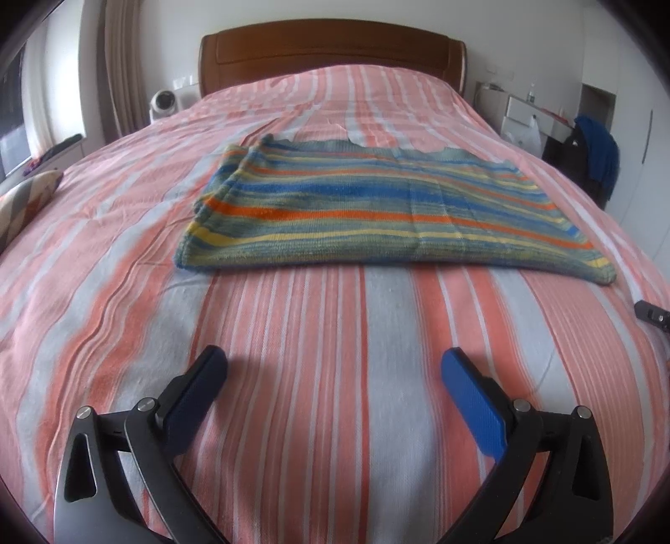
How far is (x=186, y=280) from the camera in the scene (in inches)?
4.86

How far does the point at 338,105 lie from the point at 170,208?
2.569ft

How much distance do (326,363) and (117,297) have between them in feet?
0.42

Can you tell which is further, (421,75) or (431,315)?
(421,75)

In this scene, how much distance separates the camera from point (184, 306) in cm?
11.2

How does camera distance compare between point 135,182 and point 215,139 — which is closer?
point 135,182

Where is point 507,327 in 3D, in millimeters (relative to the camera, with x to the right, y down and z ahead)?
(89, 25, 107)

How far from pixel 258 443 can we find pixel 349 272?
0.296 ft

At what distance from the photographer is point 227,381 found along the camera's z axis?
88mm

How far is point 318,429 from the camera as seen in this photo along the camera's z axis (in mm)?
77

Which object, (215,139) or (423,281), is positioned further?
(215,139)

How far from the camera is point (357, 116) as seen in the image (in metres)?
0.55

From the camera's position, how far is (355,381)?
9.0 centimetres

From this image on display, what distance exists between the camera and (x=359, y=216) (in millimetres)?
163

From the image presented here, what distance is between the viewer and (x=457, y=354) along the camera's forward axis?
0.09m

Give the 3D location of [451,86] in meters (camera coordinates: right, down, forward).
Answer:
(0.800, -1.288, 1.251)

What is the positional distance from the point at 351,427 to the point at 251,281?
0.273 ft

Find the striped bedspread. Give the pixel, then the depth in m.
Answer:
(377,334), 0.105 m
